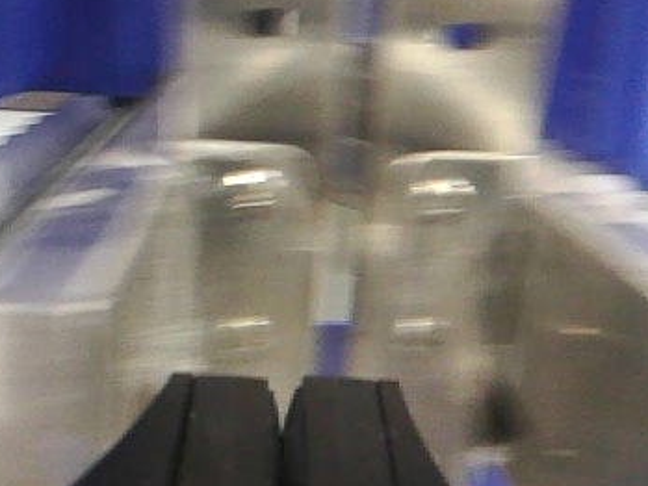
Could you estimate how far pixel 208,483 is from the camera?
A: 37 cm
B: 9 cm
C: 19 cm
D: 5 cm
B
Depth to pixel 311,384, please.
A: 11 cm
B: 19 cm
A
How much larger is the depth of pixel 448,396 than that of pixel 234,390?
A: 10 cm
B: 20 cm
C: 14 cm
B
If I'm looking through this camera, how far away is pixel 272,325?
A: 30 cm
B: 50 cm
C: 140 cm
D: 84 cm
A
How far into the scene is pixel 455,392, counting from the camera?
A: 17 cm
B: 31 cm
B
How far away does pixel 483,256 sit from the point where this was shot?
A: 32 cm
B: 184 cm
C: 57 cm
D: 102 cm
A
